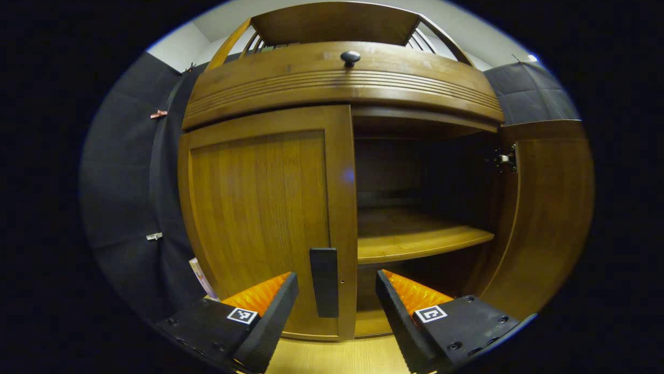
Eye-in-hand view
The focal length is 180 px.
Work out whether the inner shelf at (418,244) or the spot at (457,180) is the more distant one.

the spot at (457,180)

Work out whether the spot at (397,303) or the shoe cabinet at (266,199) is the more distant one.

the shoe cabinet at (266,199)

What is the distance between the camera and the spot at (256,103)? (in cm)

19.2 cm

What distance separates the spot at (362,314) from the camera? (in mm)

331 mm

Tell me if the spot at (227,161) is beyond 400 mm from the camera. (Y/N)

N

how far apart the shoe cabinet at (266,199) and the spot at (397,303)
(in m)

0.191 m

